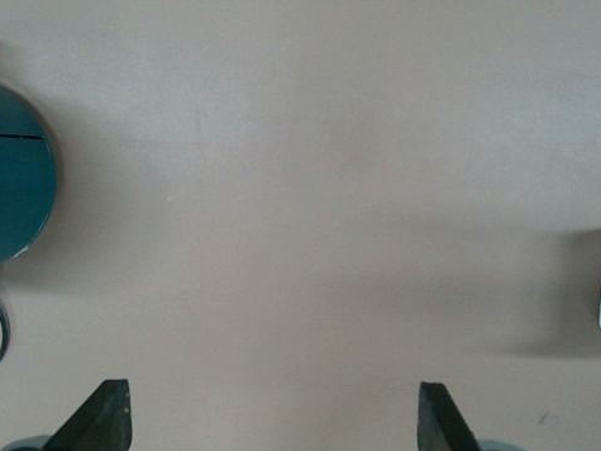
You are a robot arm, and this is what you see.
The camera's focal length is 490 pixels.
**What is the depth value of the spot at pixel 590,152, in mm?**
~601 millimetres.

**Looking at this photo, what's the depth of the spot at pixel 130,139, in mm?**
~605 millimetres.

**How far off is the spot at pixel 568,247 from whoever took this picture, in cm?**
~61.7 centimetres.

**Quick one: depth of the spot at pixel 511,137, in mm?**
~599 millimetres.

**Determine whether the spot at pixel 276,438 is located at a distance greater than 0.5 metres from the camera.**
Yes.

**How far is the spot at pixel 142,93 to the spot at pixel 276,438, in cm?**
~48.0 centimetres.

